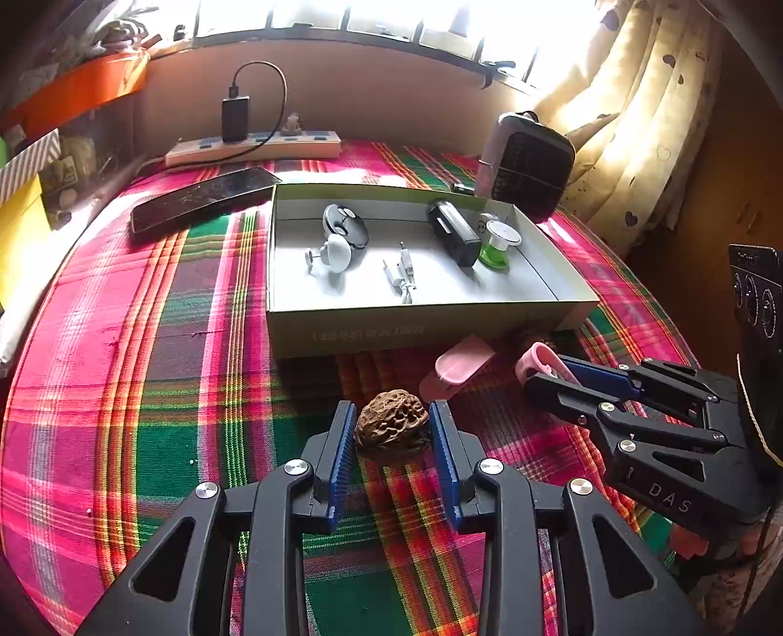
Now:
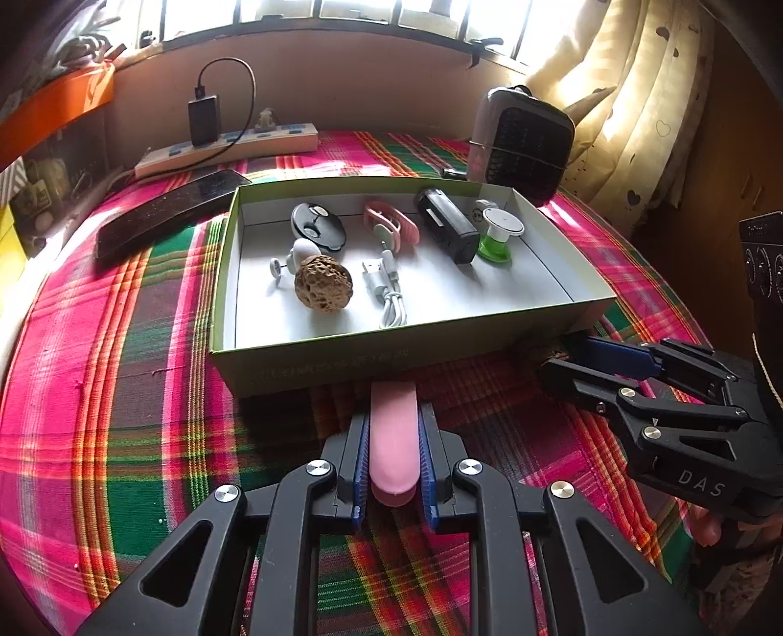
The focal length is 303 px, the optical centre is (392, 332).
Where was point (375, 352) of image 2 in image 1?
[396, 324]
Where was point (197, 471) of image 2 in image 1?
[233, 417]
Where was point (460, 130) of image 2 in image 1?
[470, 146]
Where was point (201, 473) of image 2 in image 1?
[236, 419]
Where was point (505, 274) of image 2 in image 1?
[502, 278]
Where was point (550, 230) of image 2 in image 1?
[545, 244]
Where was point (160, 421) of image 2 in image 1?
[199, 375]
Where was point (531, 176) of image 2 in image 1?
[532, 195]
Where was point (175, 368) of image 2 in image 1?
[216, 331]
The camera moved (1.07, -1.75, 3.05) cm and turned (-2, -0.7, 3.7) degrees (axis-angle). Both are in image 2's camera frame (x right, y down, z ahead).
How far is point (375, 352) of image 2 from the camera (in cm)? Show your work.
Match in image 1: (396, 324)
Lens distortion: small
Corrected for the turn = (396, 324) rotated by (2, 0.7, -3.7) degrees = (399, 313)
Parallax in y = 313 - 352 = -39 px
Pixels from centre = 313 - 332 = -19 px
Depth = (focal length · move down - pixels from centre · move ahead) / parallax = (303 · (-1.75) - (-19) · 3.05) / (-39) = (-530.25 - (-57.95)) / (-39) = -472.3 / (-39) = 12.1 cm
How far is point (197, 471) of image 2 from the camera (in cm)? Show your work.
Match in image 1: (233, 417)
Lens distortion: too large to triangulate
Depth ≈ 9.8 cm
